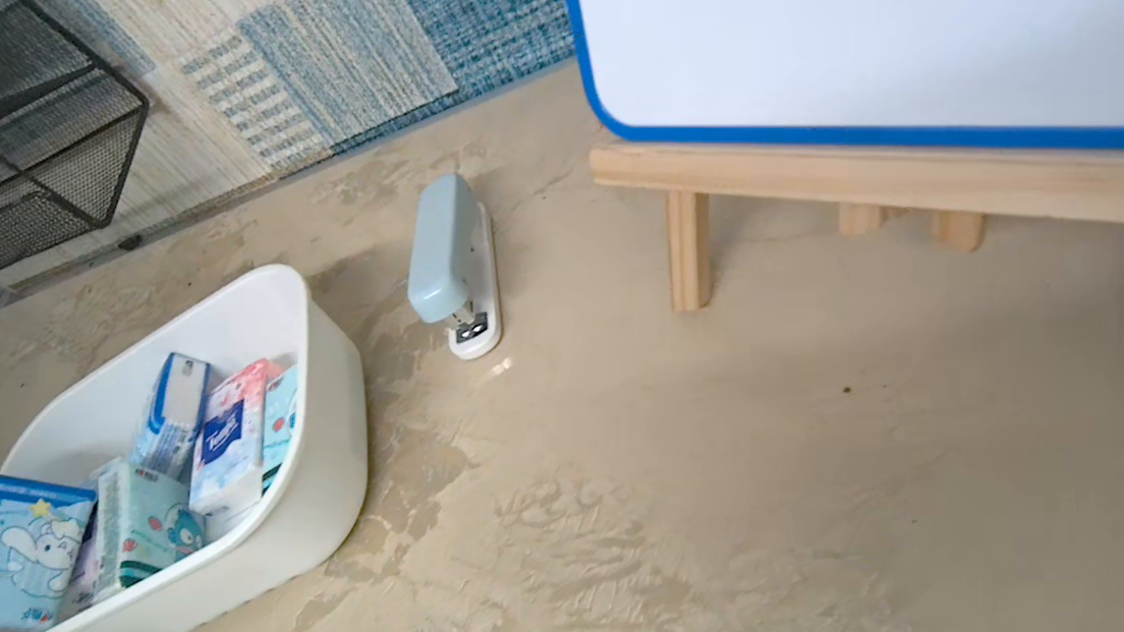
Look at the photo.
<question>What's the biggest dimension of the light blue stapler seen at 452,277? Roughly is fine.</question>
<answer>98 millimeters</answer>
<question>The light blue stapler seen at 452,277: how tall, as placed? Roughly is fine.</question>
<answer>52 millimeters</answer>
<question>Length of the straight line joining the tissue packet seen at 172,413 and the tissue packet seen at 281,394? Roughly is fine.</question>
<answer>66 millimeters</answer>
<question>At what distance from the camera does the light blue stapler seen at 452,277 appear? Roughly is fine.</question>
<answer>341 millimeters</answer>
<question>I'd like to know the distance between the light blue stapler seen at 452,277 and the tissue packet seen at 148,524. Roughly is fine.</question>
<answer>206 millimeters</answer>
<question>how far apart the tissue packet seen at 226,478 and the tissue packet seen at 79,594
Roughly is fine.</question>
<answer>118 millimeters</answer>
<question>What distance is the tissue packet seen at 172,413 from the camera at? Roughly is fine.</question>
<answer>396 millimeters</answer>
